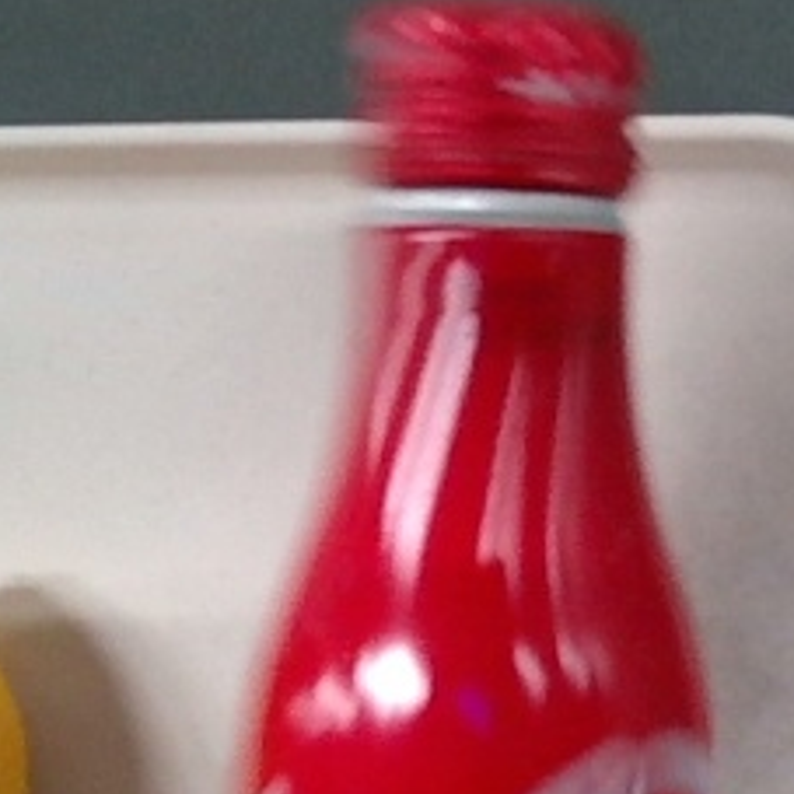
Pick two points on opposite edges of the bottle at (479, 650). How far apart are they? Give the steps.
Physical span ≈ 3.6 cm
Edges: (274, 650), (690, 650)
Span in the image = 690 - 274 = 416 px
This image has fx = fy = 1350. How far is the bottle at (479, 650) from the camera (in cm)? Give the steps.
Distance = focal length × physical span / span in the image = 1350 × 3.6 / 416 = 11.7 cm
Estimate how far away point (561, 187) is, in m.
0.111
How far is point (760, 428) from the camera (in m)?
0.195
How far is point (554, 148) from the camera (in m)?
0.111
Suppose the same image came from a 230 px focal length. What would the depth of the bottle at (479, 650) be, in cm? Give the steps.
Distance = focal length × physical span / span in the image = 230 × 3.6 / 416 = 2.0 cm
